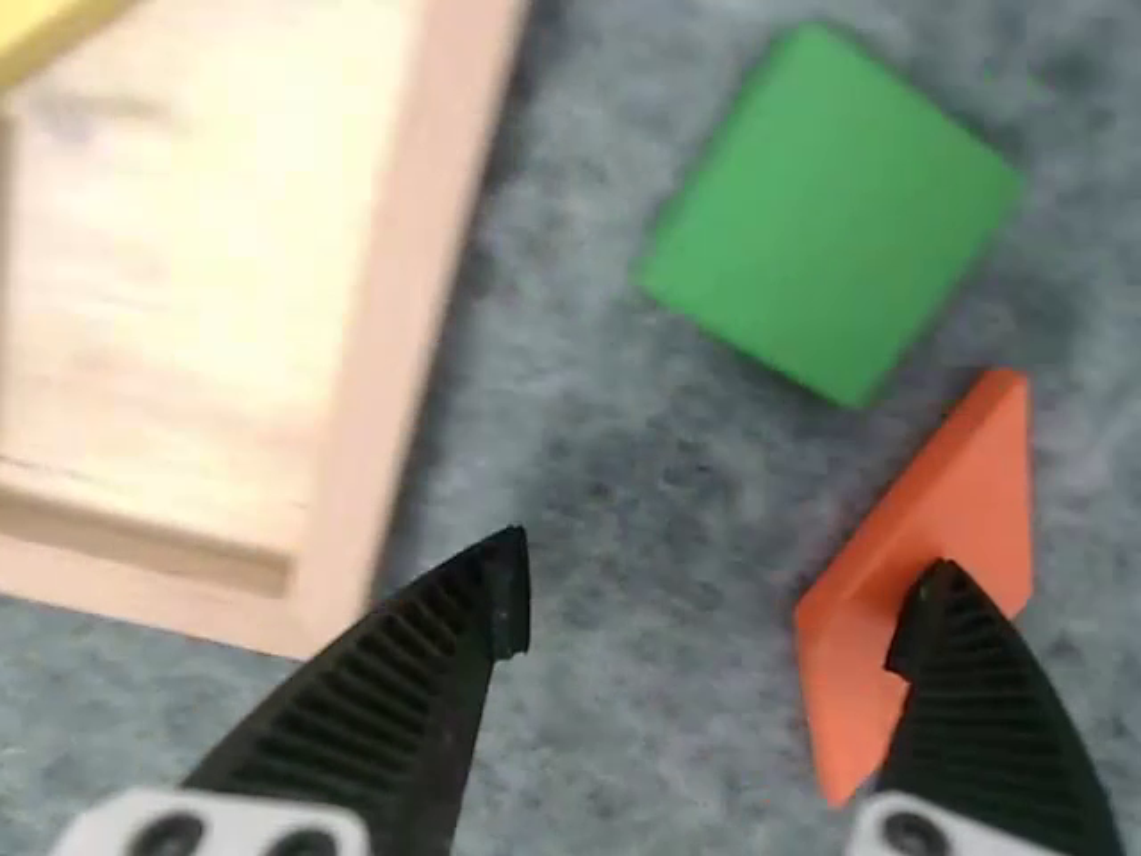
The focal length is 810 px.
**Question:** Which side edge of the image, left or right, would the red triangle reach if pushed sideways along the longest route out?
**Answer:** Left.

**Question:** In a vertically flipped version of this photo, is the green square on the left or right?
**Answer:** Right.

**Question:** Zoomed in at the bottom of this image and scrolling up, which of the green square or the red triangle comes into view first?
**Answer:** The red triangle.

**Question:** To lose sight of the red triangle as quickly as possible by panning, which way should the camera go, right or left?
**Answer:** Left.

